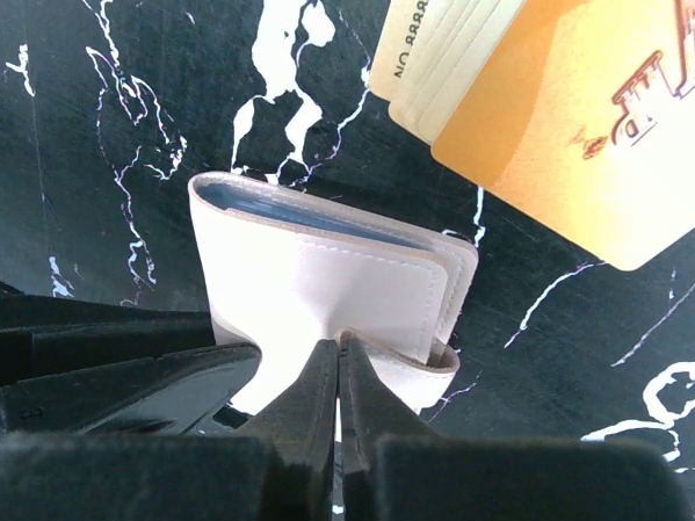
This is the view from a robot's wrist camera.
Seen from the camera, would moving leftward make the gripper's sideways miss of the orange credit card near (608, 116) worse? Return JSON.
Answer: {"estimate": "yes"}
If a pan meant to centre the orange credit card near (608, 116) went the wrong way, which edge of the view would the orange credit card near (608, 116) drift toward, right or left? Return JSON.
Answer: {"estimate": "right"}
